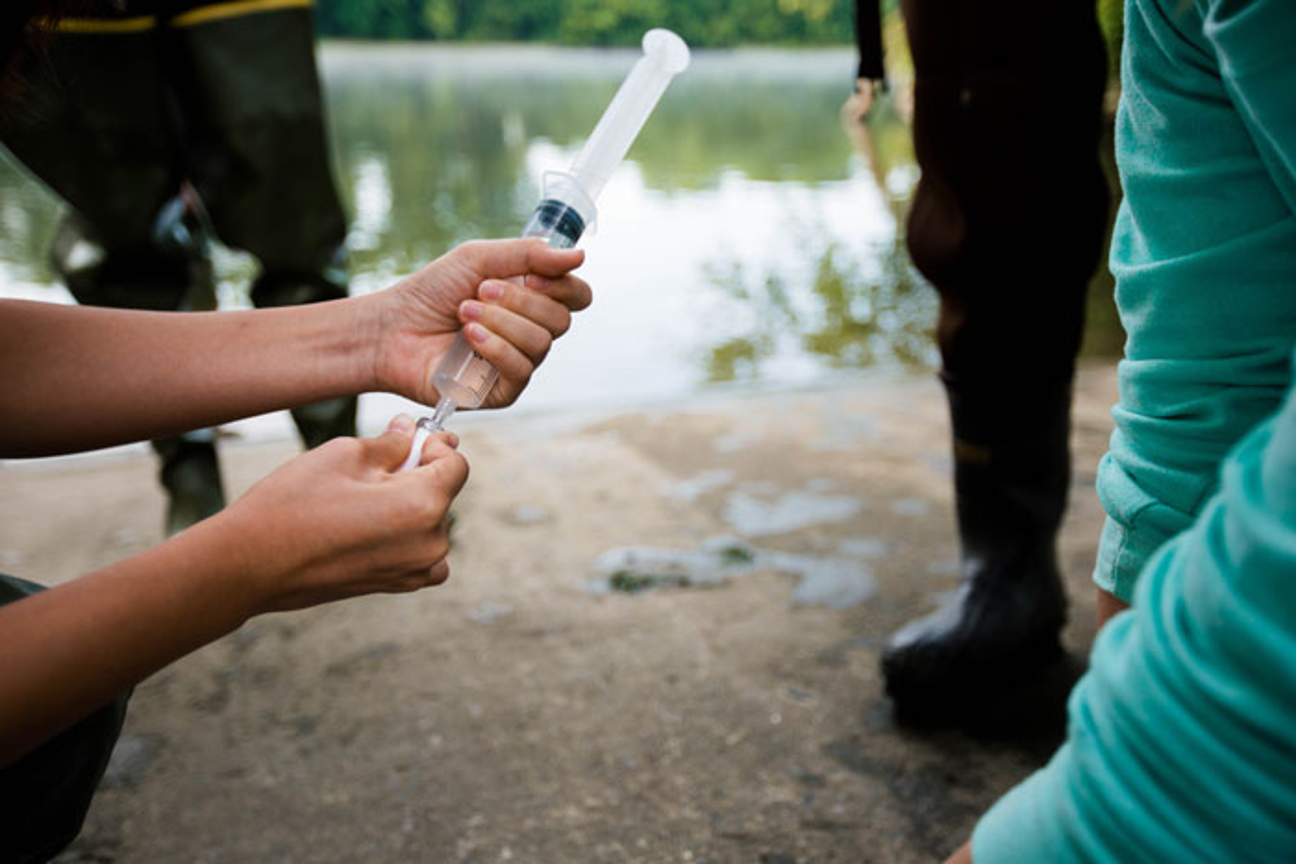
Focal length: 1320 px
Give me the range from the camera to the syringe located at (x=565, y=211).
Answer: About 65.8 centimetres
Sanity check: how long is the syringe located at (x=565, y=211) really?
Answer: About 25.0 centimetres
